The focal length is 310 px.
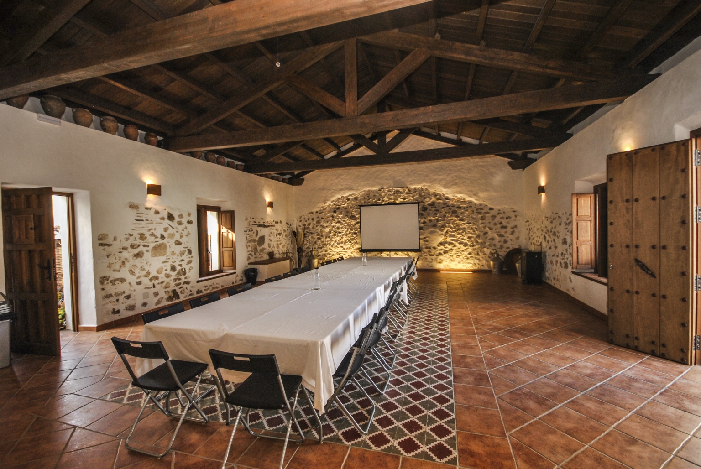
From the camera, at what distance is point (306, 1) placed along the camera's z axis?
214 cm

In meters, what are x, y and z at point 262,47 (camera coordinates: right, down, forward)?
(-1.24, -2.63, 4.31)

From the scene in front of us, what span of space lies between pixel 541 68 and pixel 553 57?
0.28m

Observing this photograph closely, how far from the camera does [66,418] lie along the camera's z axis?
2.29m

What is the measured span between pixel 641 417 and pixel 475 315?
2548 mm

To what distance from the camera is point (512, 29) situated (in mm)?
3602

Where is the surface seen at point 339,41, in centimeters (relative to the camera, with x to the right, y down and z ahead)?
(-16, -287, 454)

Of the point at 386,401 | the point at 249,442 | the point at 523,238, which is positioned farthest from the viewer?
the point at 523,238

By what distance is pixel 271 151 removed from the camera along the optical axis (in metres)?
7.98

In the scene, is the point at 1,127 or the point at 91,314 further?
the point at 91,314

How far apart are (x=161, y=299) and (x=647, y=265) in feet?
22.2

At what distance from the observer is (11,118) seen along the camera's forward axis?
3.48 m

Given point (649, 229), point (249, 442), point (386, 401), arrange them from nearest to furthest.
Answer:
point (249, 442) < point (386, 401) < point (649, 229)

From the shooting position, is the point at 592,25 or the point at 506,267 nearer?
the point at 592,25

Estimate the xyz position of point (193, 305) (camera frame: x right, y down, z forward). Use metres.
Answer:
(-1.49, 0.68, 2.91)

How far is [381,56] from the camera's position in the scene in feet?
17.8

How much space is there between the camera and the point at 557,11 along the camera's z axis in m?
3.12

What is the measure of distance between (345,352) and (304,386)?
1.36ft

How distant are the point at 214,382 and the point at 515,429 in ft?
6.71

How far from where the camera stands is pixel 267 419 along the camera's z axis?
2.21 m

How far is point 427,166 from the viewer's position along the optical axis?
924 cm

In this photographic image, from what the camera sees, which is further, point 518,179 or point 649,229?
point 518,179

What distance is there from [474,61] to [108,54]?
4033 mm
